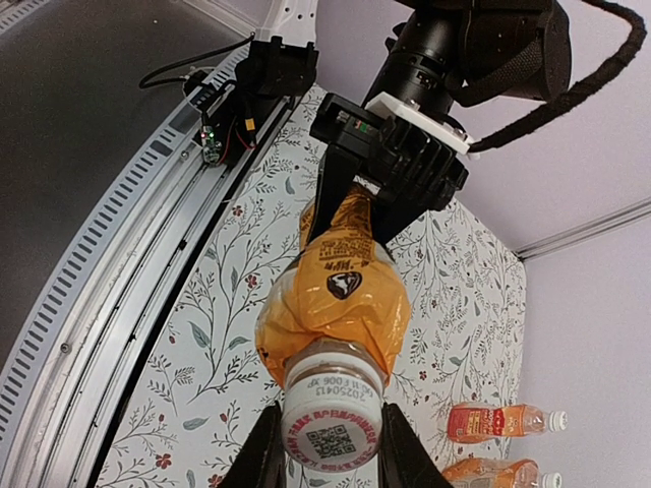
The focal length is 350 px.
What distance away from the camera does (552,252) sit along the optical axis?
2.575 feet

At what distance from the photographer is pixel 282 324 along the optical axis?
11.2 centimetres

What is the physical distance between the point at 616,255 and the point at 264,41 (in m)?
0.829

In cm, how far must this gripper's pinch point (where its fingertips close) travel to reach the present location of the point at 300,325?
3.1

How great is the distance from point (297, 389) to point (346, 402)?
0.014m

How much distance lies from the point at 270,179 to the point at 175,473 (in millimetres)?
392

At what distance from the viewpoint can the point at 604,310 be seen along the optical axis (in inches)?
22.78

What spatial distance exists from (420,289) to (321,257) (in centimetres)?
47.8

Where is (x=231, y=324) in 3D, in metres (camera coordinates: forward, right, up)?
(0.384, -0.111, -0.095)

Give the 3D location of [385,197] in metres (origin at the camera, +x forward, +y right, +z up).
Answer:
(0.198, 0.033, 0.026)

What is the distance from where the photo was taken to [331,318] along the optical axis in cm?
10.5

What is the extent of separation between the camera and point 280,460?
0.281ft

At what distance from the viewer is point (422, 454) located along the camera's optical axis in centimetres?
6.4

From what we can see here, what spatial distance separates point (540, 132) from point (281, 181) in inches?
20.17

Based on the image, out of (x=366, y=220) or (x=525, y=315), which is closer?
(x=366, y=220)

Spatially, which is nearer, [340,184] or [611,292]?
[340,184]

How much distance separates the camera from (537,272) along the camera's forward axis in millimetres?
799

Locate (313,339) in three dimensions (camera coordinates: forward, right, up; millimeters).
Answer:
(104, -4, -30)

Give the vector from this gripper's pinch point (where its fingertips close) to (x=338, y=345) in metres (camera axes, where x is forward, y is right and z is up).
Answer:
(0.005, 0.002, 0.022)

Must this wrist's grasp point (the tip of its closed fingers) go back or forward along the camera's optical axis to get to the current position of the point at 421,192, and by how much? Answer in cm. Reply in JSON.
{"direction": "forward", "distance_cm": 4.0}

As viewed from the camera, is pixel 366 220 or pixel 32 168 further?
pixel 32 168

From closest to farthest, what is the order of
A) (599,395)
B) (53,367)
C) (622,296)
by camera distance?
(53,367), (599,395), (622,296)

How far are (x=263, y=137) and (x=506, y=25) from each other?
0.393m

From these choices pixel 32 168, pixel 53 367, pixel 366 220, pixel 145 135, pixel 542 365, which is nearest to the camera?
pixel 366 220

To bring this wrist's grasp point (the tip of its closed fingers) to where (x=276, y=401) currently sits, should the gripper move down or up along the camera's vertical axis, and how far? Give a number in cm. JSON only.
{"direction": "down", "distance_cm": 13.6}

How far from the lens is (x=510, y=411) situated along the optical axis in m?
0.417

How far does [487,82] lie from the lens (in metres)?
0.165
